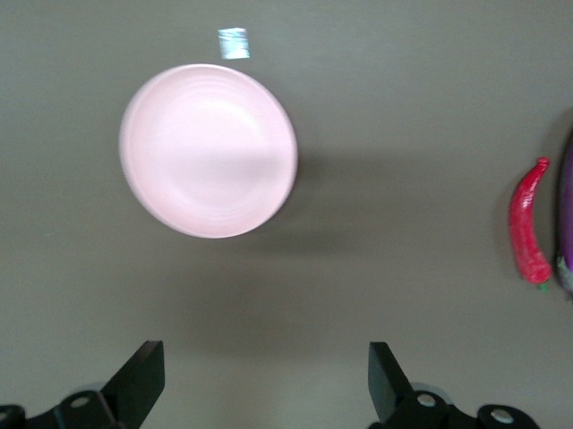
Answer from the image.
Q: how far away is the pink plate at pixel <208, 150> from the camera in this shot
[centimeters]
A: 42.0
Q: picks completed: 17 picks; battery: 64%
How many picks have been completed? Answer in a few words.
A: 17 picks
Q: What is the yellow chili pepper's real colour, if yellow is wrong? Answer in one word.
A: Red
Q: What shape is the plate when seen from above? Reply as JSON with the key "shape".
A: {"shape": "round"}
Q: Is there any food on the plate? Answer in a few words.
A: No, it's empty.
